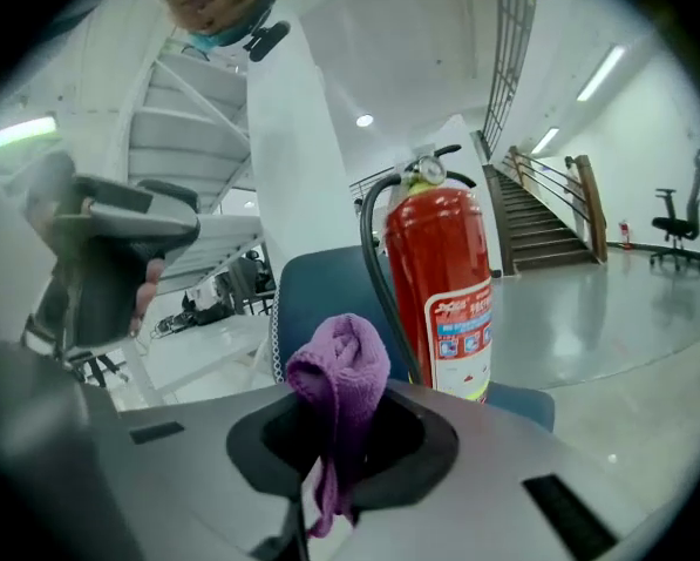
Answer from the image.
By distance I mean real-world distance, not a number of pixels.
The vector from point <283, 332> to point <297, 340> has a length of 2.9 cm.
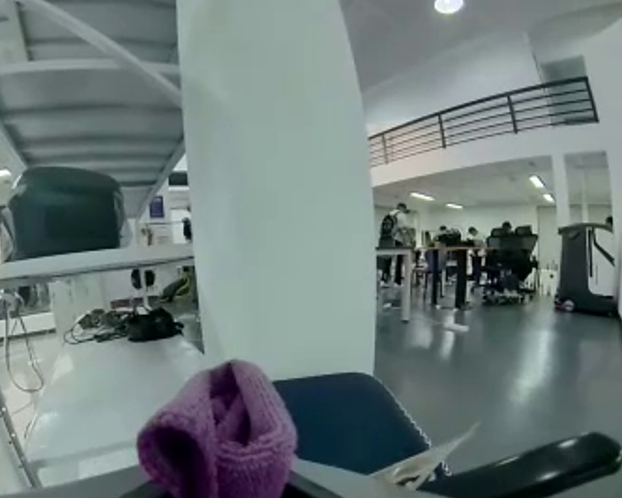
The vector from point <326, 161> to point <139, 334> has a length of 114.8 cm.
